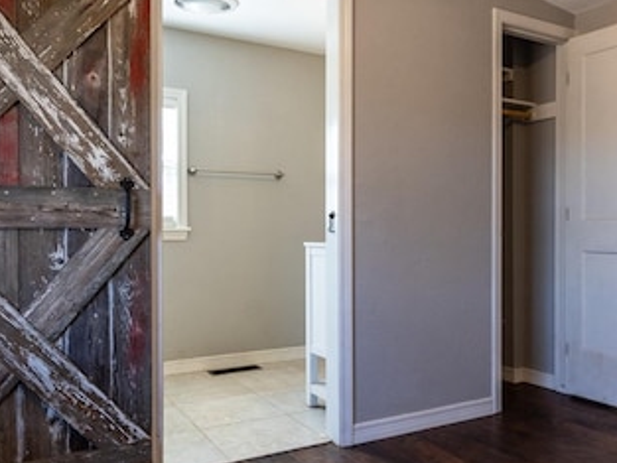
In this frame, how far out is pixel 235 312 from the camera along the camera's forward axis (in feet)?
14.9

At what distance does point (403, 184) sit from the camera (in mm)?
2884

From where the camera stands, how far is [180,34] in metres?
4.36

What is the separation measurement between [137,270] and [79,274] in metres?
0.19

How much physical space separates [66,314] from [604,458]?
2.24 meters

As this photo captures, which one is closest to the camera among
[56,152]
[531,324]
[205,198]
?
[56,152]

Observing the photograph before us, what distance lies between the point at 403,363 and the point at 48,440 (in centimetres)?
154

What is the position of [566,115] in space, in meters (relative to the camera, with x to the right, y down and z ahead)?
(1.53, -0.69, 3.41)

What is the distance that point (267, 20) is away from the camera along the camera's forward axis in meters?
4.05

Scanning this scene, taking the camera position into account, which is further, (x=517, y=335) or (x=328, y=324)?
(x=517, y=335)

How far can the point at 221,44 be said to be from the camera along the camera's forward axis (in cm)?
449

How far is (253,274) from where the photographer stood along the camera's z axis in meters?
4.59

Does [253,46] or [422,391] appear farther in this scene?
[253,46]

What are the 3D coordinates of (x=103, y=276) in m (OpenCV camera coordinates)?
(-0.72, 0.16, 2.23)

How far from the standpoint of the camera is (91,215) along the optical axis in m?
2.21

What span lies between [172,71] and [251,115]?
2.07 feet

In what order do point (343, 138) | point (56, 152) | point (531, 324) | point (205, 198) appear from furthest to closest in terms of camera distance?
1. point (205, 198)
2. point (531, 324)
3. point (343, 138)
4. point (56, 152)

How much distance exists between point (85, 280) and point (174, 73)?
2.51 meters

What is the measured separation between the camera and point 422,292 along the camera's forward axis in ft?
9.65

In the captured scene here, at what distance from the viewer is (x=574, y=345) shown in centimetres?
338

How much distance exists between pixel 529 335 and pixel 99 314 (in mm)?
2682

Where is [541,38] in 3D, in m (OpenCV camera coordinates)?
(1.35, -1.12, 3.37)

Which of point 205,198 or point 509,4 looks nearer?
point 509,4
